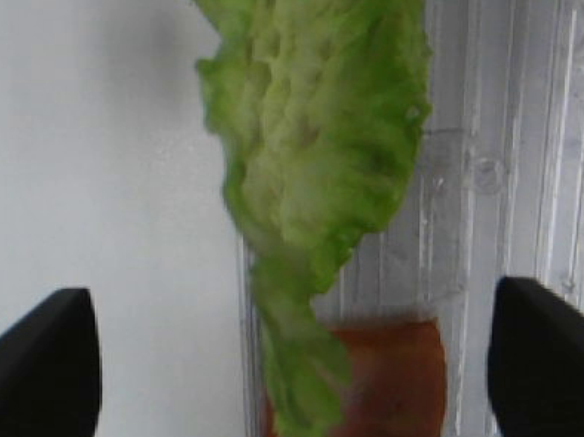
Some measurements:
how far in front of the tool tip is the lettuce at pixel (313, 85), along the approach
Approx. 57 millimeters.
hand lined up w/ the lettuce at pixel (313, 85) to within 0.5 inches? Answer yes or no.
No.
